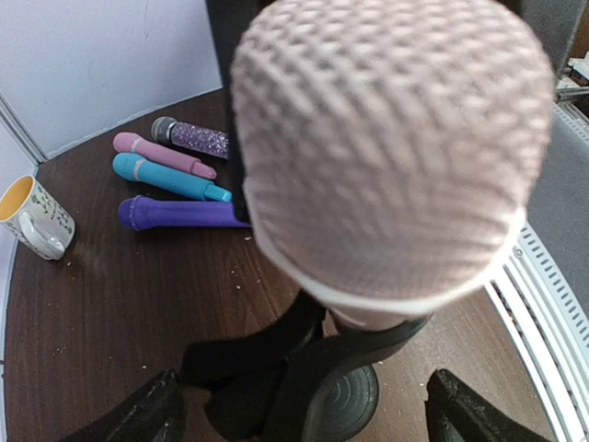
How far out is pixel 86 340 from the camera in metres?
0.324

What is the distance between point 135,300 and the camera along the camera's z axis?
353 millimetres

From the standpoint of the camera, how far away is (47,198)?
1.160 ft

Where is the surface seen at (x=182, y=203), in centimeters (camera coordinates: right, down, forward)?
(-15.8, -3.5, 38.7)

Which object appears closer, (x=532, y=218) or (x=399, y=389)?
(x=399, y=389)

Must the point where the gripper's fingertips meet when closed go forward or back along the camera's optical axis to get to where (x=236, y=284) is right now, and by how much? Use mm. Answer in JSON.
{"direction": "forward", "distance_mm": 265}

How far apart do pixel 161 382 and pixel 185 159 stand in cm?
41.6

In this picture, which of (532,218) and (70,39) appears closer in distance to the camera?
(532,218)

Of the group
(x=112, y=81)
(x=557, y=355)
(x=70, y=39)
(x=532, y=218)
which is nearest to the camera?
(x=557, y=355)

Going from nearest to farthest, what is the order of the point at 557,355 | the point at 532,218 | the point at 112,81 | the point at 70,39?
the point at 557,355
the point at 532,218
the point at 70,39
the point at 112,81

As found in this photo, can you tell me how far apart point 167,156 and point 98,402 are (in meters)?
0.368

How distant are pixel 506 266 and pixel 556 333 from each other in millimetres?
113

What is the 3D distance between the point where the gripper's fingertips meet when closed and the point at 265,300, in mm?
257

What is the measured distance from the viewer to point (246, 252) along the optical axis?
380mm

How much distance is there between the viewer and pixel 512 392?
25.8cm

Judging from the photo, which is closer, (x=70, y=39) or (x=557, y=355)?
(x=557, y=355)

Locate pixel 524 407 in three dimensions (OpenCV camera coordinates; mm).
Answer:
(247, 197, 246)

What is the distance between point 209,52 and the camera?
585 mm

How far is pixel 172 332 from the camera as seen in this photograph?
12.94 inches

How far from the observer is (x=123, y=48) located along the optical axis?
49.5 cm

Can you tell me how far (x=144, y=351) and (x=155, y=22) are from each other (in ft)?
1.961

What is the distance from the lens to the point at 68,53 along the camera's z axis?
44.4 cm

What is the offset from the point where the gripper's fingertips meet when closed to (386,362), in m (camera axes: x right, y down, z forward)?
(0.087, 0.084, 0.204)

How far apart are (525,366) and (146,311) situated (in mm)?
460

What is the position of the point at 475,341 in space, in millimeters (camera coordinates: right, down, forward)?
(194, 124, 297)

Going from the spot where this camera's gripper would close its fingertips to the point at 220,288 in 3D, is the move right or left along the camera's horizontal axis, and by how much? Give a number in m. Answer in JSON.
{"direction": "left", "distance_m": 0.099}

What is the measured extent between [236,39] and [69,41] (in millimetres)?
676
